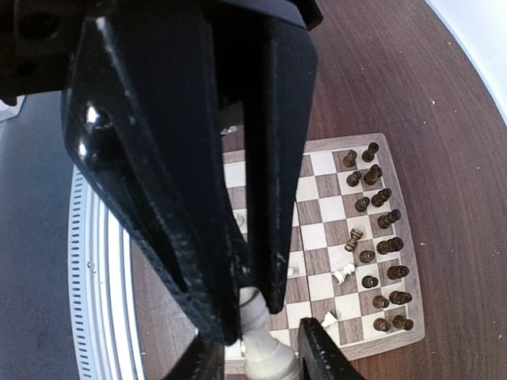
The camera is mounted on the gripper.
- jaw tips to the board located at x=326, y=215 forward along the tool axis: 21.9 cm
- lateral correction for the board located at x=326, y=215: right
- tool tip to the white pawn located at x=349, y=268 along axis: 16.6 cm
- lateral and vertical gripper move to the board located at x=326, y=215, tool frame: right 8.2 cm and down 7.3 cm
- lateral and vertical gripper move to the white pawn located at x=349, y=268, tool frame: right 10.4 cm and down 11.5 cm
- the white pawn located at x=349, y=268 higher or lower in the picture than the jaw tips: higher
